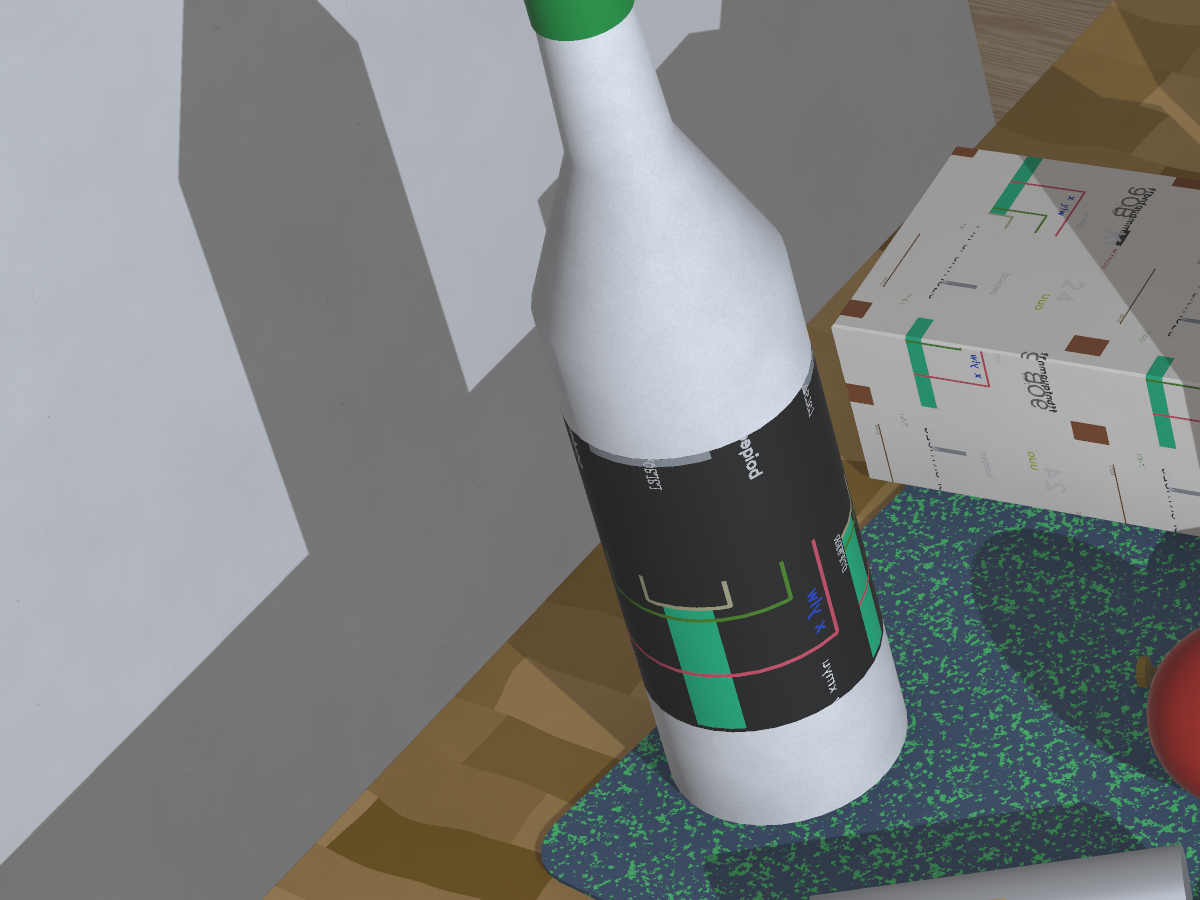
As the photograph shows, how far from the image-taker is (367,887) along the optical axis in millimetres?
1638

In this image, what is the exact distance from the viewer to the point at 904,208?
2.109 metres

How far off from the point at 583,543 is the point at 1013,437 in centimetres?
34.4

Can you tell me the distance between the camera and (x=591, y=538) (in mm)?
1998

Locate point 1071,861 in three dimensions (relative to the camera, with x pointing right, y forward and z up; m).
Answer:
(0.138, 1.540, -0.120)

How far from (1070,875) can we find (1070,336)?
0.661ft

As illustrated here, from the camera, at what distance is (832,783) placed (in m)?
1.608

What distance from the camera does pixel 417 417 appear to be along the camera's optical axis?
189.5 centimetres

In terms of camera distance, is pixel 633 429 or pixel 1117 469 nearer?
pixel 633 429

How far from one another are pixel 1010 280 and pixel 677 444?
205 millimetres

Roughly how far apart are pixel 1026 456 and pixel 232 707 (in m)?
0.327

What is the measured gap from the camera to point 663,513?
60.52 inches

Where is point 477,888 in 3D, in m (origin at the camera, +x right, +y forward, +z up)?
(-0.038, 1.627, -0.135)

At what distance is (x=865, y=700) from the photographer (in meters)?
1.602

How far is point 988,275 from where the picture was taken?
66.48 inches

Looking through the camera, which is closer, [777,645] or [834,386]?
[777,645]

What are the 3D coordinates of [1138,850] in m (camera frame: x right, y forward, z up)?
(0.157, 1.538, -0.117)

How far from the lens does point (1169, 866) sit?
1.527m

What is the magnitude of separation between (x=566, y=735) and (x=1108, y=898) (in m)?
0.217

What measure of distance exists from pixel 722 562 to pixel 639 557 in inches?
1.02
